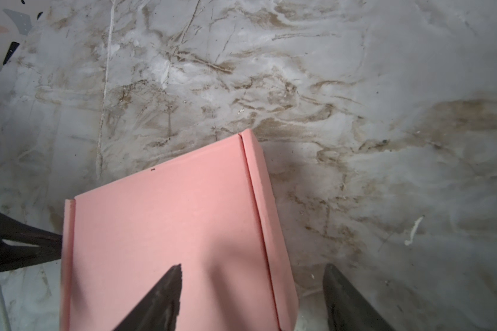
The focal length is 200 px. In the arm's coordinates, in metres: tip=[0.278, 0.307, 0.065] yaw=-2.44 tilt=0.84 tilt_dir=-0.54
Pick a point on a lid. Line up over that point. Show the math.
Lid: pixel (163, 226)
Going straight down, the gripper lands at: (254, 273)
Gap right in the image ≈ -0.059 m
Gap up in the image ≈ 0.022 m
Image right, in the arm's axes = (cos(yaw), sin(yaw)) = (cos(-2.44), sin(-2.44)) = (-0.764, -0.645)
Image up, in the arm's axes = (-sin(yaw), cos(yaw)) = (0.645, -0.764)
Move = gap right × image right + gap up × image up = -0.059 × (-0.764, -0.645) + 0.022 × (0.645, -0.764) = (0.059, 0.021) m
Goal = tip + move = (0.278, 0.307) + (0.059, 0.021) = (0.337, 0.328) m
Length of the move = √(0.059² + 0.021²) = 0.063 m
Lined up before moving (within 0.02 m)? 0.063 ≥ 0.02, so no
